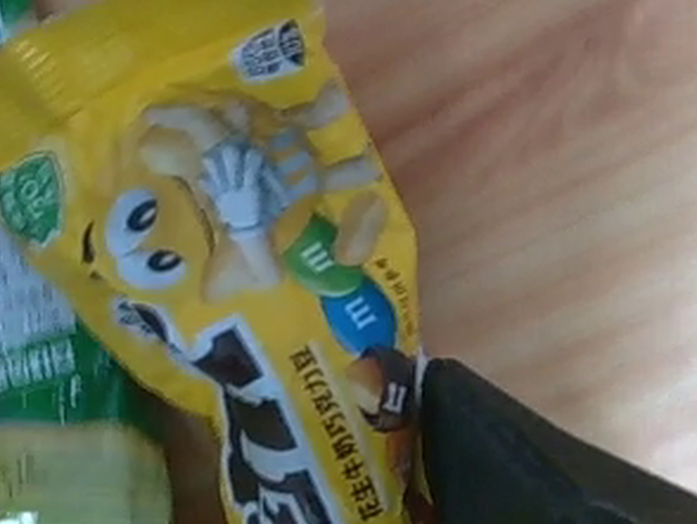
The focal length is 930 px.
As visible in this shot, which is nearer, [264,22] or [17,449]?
[264,22]

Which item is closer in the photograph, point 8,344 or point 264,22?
point 264,22

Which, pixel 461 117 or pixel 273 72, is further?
pixel 461 117

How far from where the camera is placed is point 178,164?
11.1 cm

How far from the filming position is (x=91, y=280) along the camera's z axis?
0.383 ft

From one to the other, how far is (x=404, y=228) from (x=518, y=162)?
3.6 centimetres

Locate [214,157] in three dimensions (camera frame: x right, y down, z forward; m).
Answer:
(-0.016, -0.013, 0.111)

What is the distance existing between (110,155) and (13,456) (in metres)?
0.056

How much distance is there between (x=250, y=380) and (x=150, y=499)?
0.135 ft

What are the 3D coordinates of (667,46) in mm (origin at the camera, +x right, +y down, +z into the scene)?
(46, -32, 143)

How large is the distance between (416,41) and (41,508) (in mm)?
93

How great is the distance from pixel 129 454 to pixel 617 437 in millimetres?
79

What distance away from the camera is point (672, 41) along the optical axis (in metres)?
0.142

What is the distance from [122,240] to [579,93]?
2.94 inches

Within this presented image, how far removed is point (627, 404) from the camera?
15.4cm

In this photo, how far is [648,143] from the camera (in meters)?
0.146

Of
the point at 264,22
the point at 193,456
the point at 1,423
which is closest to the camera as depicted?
the point at 264,22

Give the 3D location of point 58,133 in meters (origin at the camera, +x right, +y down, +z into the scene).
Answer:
(-0.036, -0.016, 0.110)

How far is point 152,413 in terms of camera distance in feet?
0.502

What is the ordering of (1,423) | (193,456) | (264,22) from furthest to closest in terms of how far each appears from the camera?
1. (193,456)
2. (1,423)
3. (264,22)

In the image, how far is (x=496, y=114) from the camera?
14.8 centimetres

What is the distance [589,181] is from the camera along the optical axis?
14.8 centimetres

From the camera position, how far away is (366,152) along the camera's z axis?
119 mm
